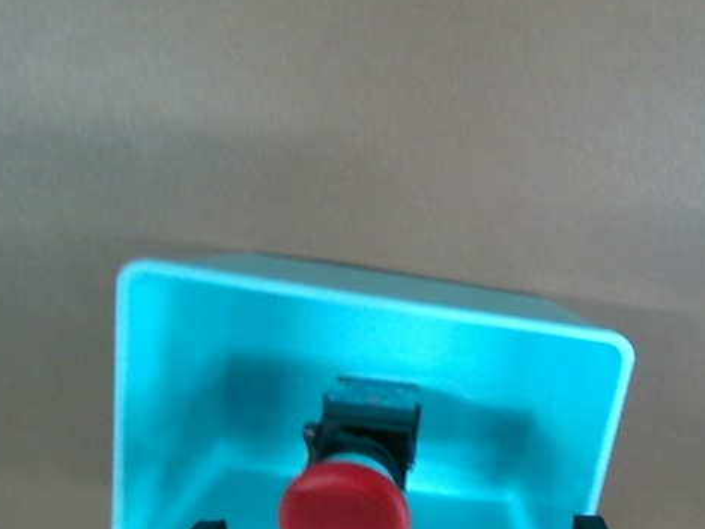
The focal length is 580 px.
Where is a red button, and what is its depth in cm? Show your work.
Pixel: (343, 514)
Endpoints: (278, 520), (409, 520)
Size in the image = 409 - 278 = 131 px
Physical size: about 3.7 cm
Depth = focal length * physical size / size in the image = 580 * 3.7 / 131 = 16.4 cm
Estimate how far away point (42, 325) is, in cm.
23.0
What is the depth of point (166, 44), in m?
0.206
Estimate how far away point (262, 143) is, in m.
0.215
